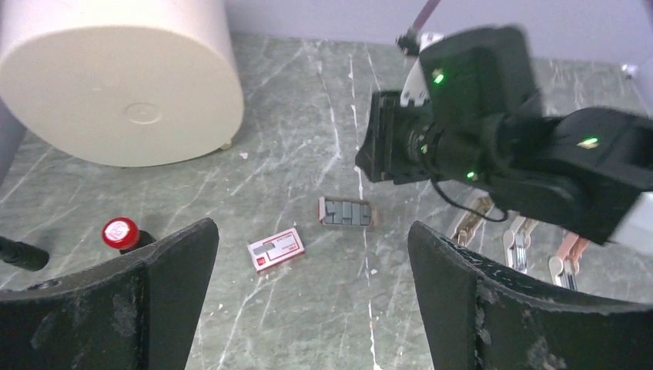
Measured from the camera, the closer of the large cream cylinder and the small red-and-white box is the large cream cylinder.
